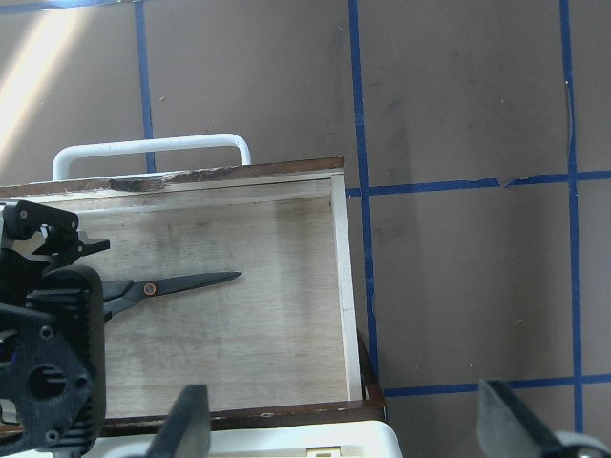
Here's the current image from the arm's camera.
Operator: What is the depth value of the surface at (111, 191)? A rough figure will do. Tell me briefly.
Robot: Somewhere near 34 cm.
Operator: How far from the camera would you say the surface at (135, 146) is? A rough figure will do. Tell me briefly.
Robot: Estimated at 37 cm.
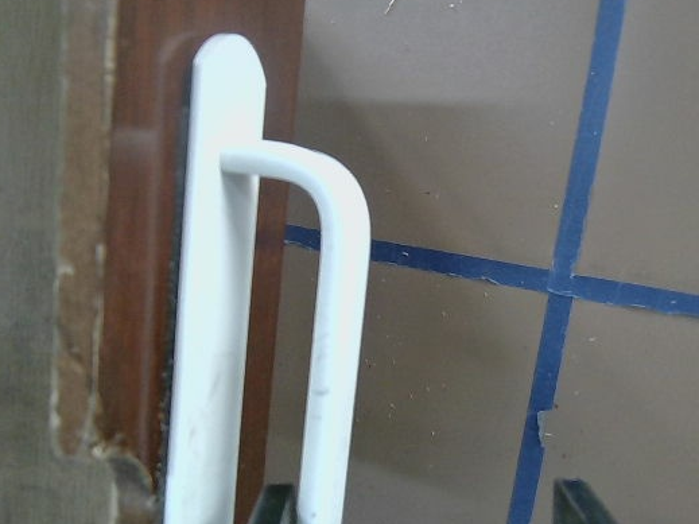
Operator: What is the depth value of the surface at (284, 438)? A rough figure will do. Tell me briefly.
Robot: Somewhere near 31 cm.
Operator: How far from the camera would you say the surface at (323, 46) is? A rough figure will do. Tell me briefly.
Robot: Estimated at 29 cm.
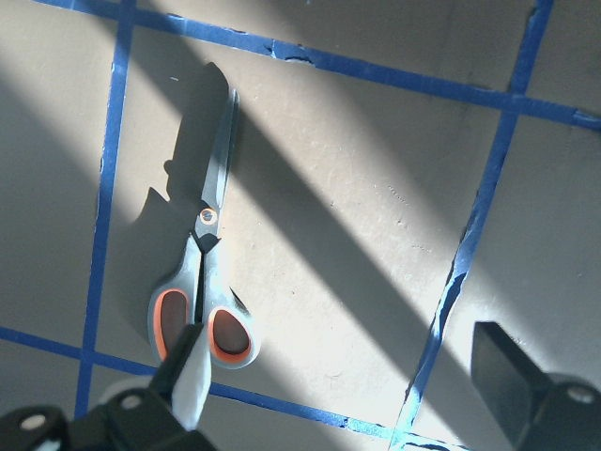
Operator: What is the depth value of the surface at (573, 270)? A rough figure will do. Tell me briefly.
Robot: Somewhere near 28 cm.
Operator: How far from the camera would you say the surface at (223, 60) is? A rough figure will do. Tell me briefly.
Robot: Estimated at 27 cm.
